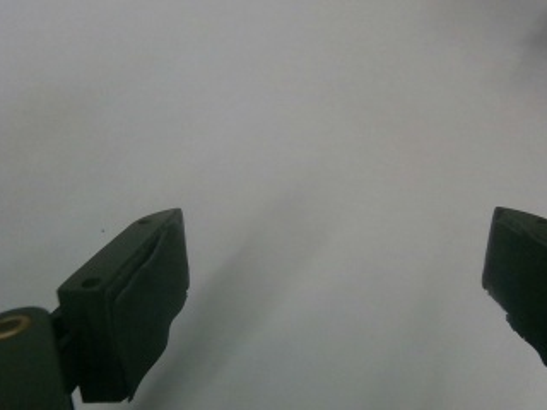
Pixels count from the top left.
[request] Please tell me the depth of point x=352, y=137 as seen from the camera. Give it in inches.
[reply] Maybe 7.6 inches.
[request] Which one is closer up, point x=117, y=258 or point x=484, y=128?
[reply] Closer: point x=117, y=258
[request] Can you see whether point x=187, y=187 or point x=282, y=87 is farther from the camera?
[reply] I think point x=282, y=87.
